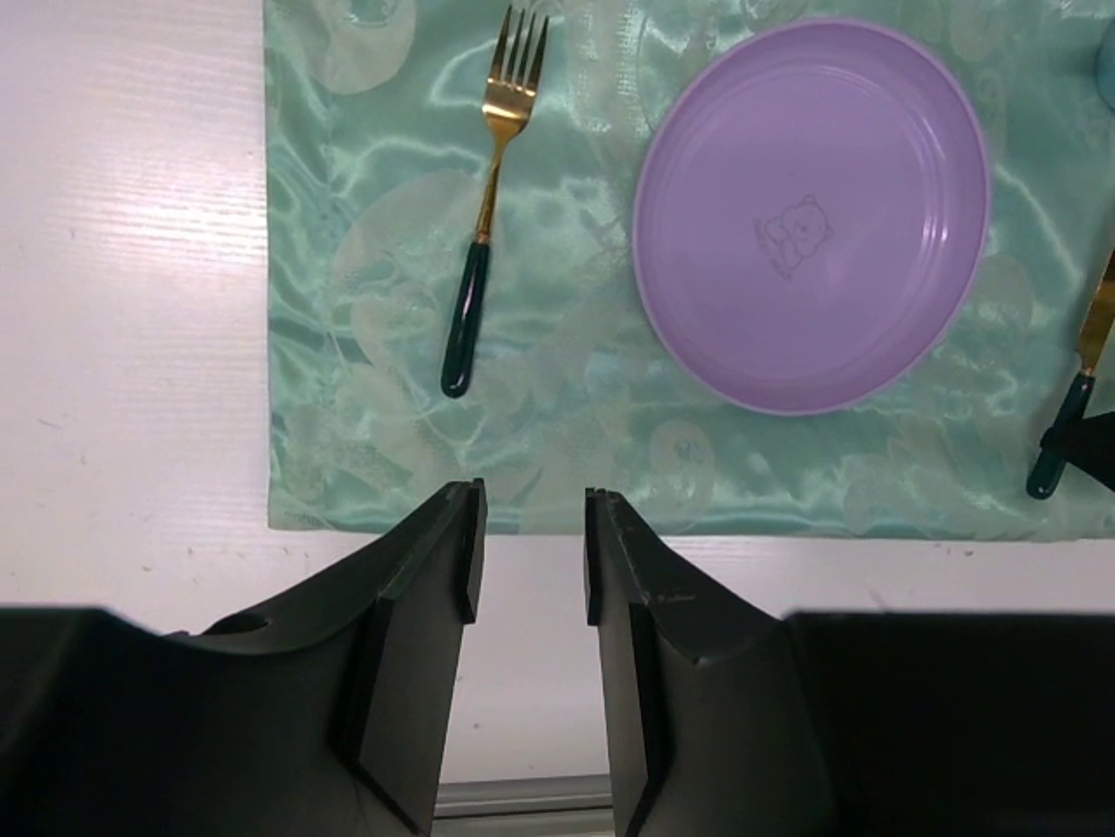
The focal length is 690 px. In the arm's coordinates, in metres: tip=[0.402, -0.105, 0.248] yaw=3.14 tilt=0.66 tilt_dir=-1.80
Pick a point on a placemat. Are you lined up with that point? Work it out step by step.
Placemat: at (579, 401)
Where the gripper would land if lowered vertically: (477, 353)
Offset right in the picture ≈ 0.056 m
Offset up in the picture ≈ -0.029 m
Picture right, in the arm's axes = (cos(yaw), sin(yaw)) = (cos(3.14), sin(3.14)) = (-1.000, 0.002)
Picture up, in the arm's axes = (-sin(yaw), cos(yaw)) = (-0.002, -1.000)
Move = offset right · picture right + offset up · picture up = 0.056 · (-1.000, 0.002) + (-0.029) · (-0.002, -1.000) = (-0.056, 0.029) m
New position = tip + move = (0.402, -0.105) + (-0.056, 0.029) = (0.346, -0.076) m
Length of the move = √((-0.056)² + 0.029²) = 0.063 m
Lined up (within 0.02 m)? 0.063 ≥ 0.02, so no
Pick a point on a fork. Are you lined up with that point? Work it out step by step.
Fork: at (513, 88)
Where the gripper would land if lowered vertically: (477, 353)
Offset right in the picture ≈ 0.021 m
Offset up in the picture ≈ 0.131 m
Picture right, in the arm's axes = (cos(yaw), sin(yaw)) = (cos(3.14), sin(3.14)) = (-1.000, 0.002)
Picture up, in the arm's axes = (-sin(yaw), cos(yaw)) = (-0.002, -1.000)
Move = offset right · picture right + offset up · picture up = 0.021 · (-1.000, 0.002) + 0.131 · (-0.002, -1.000) = (-0.021, -0.131) m
New position = tip + move = (0.402, -0.105) + (-0.021, -0.131) = (0.381, -0.236) m
Length of the move = √((-0.021)² + (-0.131)²) = 0.133 m
Lined up (within 0.02 m)? 0.133 ≥ 0.02, so no
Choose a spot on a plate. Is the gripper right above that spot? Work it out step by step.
Plate: at (814, 192)
Where the gripper would land if lowered vertically: (477, 353)
Offset right in the picture ≈ 0.184 m
Offset up in the picture ≈ 0.084 m
Picture right, in the arm's axes = (cos(yaw), sin(yaw)) = (cos(3.14), sin(3.14)) = (-1.000, 0.002)
Picture up, in the arm's axes = (-sin(yaw), cos(yaw)) = (-0.002, -1.000)
Move = offset right · picture right + offset up · picture up = 0.184 · (-1.000, 0.002) + 0.084 · (-0.002, -1.000) = (-0.184, -0.084) m
New position = tip + move = (0.402, -0.105) + (-0.184, -0.084) = (0.218, -0.189) m
Length of the move = √((-0.184)² + (-0.084)²) = 0.202 m
Lined up (within 0.02 m)? 0.202 ≥ 0.02, so no
